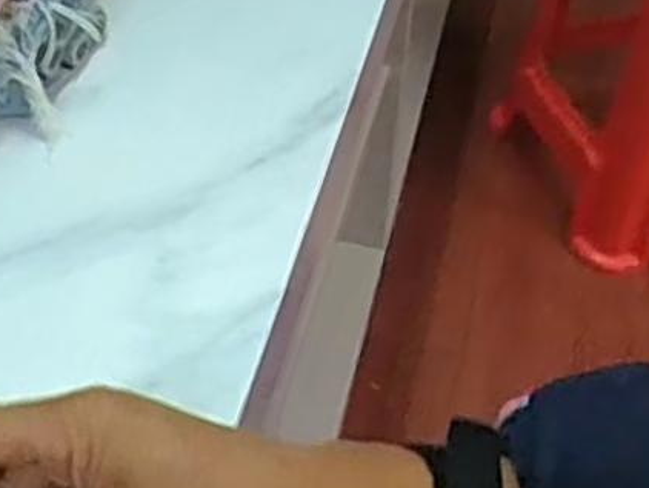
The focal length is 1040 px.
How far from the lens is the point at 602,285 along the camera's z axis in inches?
71.12

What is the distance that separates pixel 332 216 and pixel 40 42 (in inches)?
35.12

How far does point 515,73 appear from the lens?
179.1 centimetres

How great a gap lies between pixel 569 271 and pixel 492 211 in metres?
0.154

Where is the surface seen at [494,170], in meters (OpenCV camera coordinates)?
(0.270, -0.121, 1.743)

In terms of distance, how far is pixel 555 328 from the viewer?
1746 mm

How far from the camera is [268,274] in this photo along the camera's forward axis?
1.891 ft

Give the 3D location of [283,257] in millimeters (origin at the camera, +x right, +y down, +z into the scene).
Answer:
(-24, 8, 589)

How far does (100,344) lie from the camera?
1.755ft

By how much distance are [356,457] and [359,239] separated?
116.7 centimetres

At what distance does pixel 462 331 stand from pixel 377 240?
0.887ft

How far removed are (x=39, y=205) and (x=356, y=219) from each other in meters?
0.935

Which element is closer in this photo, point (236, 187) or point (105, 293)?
point (105, 293)

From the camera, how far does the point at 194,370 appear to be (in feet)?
1.758

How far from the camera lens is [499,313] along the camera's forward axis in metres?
1.743

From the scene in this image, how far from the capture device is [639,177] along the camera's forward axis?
5.159 feet

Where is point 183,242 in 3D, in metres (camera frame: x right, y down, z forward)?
(-0.081, -0.001, 0.595)

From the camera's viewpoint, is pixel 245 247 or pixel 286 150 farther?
pixel 286 150

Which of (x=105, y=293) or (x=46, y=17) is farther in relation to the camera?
(x=46, y=17)

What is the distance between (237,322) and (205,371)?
0.034 meters

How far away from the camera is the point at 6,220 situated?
61.9cm
